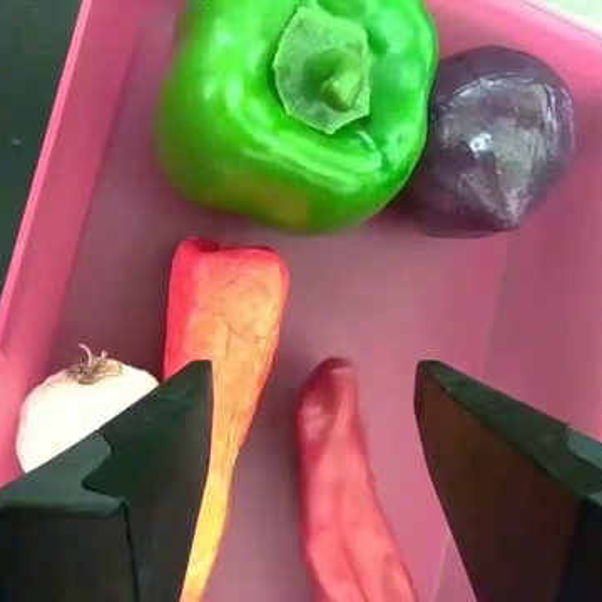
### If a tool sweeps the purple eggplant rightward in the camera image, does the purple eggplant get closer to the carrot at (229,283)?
No.

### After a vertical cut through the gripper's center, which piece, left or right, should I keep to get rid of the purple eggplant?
Left.

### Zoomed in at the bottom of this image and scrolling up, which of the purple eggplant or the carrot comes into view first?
The carrot.

